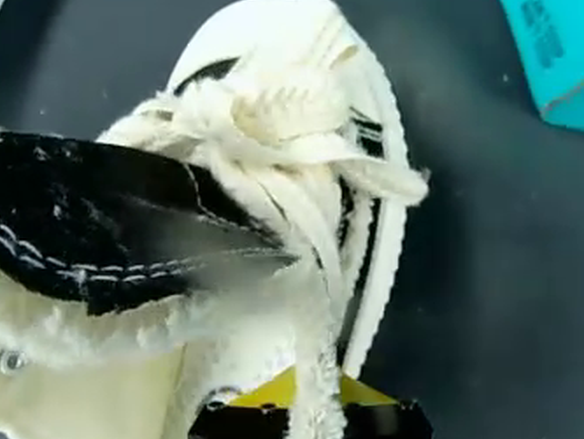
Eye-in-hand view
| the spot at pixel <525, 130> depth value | 17.1 cm. |
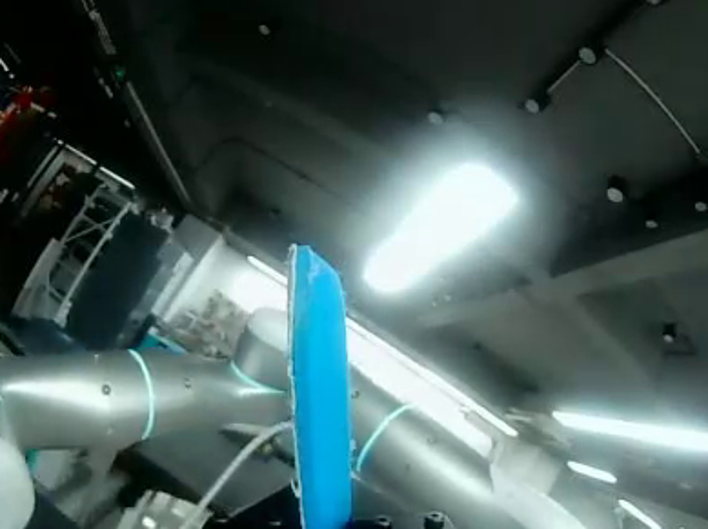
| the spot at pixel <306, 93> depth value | 310.5 cm. |
